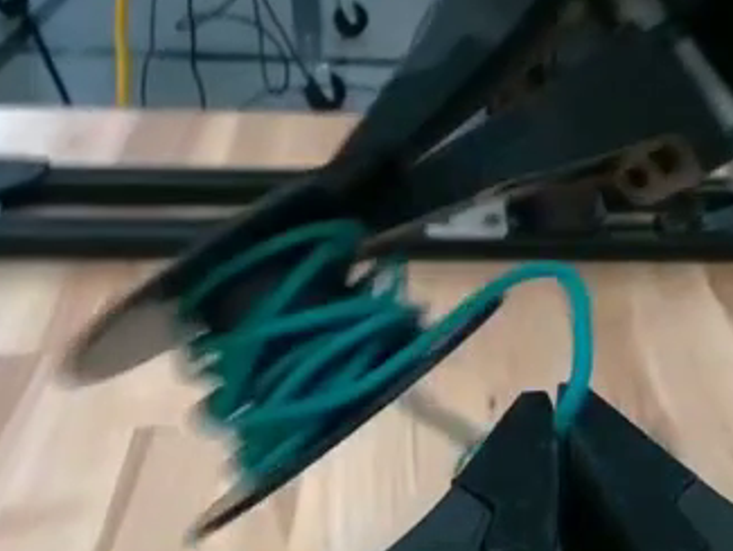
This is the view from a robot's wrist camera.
[INFO] the spool at 305,342 range from camera: 5.0 inches
[INFO] the surface at 700,468 distance from viewpoint: 12.9 inches
[INFO] estimated depth of the surface at 578,53: 5.4 inches
[INFO] the surface at 573,443 observed depth: 3.2 inches
[INFO] the surface at 440,281 distance from lens: 17.2 inches
[INFO] distance camera to the surface at 393,509: 12.7 inches
[INFO] Euclidean the surface at 573,443–the surface at 700,468: 11.4 inches
